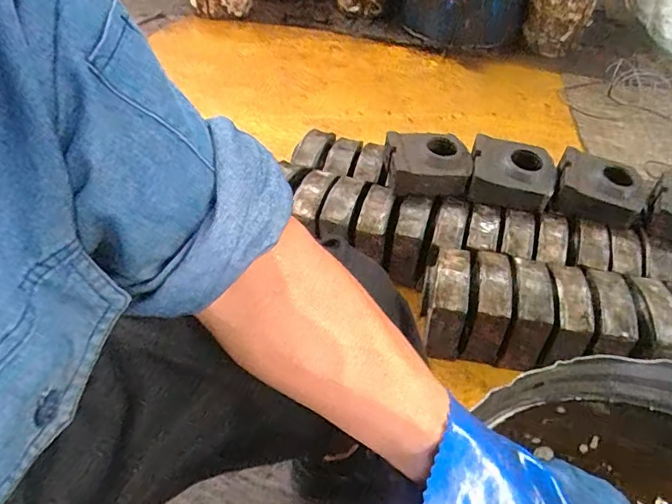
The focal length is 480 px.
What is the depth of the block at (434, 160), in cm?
111.3
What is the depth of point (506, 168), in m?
1.067
